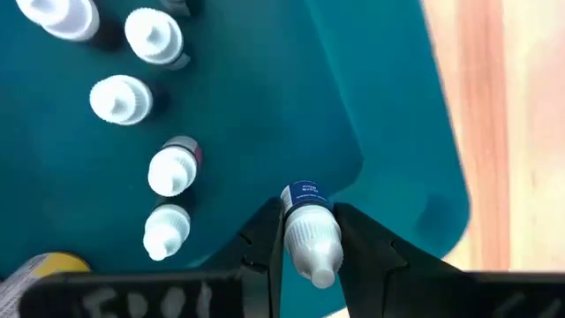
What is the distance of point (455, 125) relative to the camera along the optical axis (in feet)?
0.552

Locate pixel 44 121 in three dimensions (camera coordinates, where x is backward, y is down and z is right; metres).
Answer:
(-0.130, -0.019, -0.110)

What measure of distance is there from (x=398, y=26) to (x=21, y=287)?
183mm

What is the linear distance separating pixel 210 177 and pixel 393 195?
92mm

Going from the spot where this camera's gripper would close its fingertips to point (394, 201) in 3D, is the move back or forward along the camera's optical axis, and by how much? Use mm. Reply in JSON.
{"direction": "forward", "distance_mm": 25}

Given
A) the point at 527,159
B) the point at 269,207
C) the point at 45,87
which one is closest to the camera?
the point at 269,207

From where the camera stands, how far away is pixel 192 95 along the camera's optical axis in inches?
5.45

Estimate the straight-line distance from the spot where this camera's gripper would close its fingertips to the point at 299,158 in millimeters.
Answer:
51

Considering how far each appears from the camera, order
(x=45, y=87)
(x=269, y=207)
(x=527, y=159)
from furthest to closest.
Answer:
1. (x=527, y=159)
2. (x=45, y=87)
3. (x=269, y=207)

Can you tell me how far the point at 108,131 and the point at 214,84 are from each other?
55 mm

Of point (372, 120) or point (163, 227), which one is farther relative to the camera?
point (372, 120)

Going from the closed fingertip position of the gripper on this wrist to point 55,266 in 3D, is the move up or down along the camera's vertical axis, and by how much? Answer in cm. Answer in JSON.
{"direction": "down", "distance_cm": 3.1}

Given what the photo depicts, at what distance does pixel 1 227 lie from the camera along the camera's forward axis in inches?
5.41

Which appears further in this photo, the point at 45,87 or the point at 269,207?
the point at 45,87

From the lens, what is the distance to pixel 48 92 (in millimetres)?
127

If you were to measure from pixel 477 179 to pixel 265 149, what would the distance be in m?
0.137

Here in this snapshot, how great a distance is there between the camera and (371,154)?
152 millimetres

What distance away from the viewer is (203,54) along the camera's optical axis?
13.5 centimetres

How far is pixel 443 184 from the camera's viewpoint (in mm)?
109

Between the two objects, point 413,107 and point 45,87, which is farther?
point 45,87

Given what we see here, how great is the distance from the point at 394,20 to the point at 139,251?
160 millimetres

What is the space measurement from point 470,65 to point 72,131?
21.0 cm

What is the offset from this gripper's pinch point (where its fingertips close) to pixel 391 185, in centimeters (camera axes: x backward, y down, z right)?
(-2.9, -0.7, 4.2)

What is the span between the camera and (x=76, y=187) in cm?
13.9

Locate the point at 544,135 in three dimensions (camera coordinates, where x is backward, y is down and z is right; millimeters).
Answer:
(-181, -17, 166)

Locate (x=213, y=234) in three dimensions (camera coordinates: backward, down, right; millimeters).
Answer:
(-158, 40, -40)

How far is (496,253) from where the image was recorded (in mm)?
200
